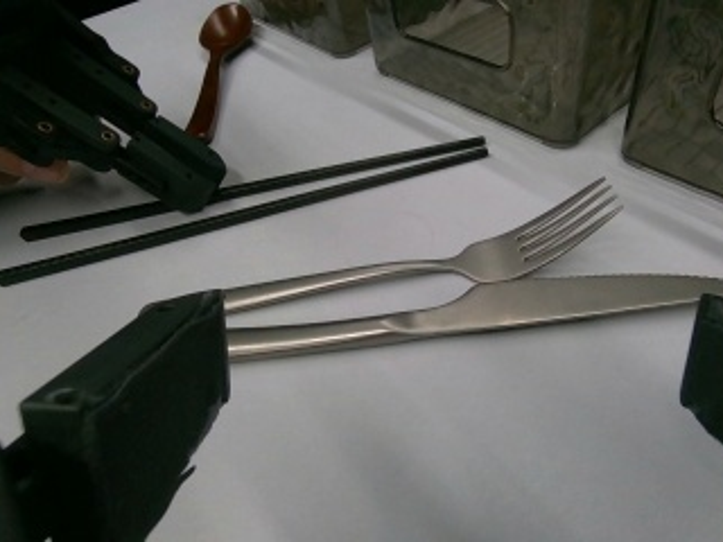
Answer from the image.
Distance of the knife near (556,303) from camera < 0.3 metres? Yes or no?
Yes

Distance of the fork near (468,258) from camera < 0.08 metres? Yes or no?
No

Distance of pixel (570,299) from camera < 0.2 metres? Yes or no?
Yes

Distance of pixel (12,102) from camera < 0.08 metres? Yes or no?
No

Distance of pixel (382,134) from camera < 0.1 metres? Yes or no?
No

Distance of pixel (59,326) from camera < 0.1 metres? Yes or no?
No

